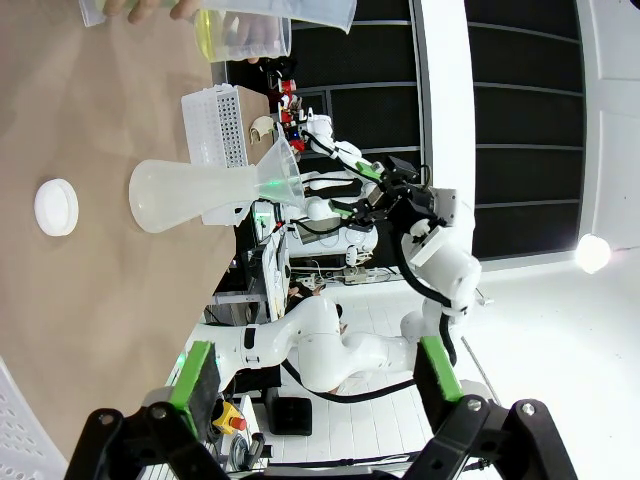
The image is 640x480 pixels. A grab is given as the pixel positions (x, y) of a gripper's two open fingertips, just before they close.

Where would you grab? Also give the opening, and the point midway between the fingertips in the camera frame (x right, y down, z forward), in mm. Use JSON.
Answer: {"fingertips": [[50, 169], [60, 247]], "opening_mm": 73, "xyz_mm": [-245, -35, 272]}

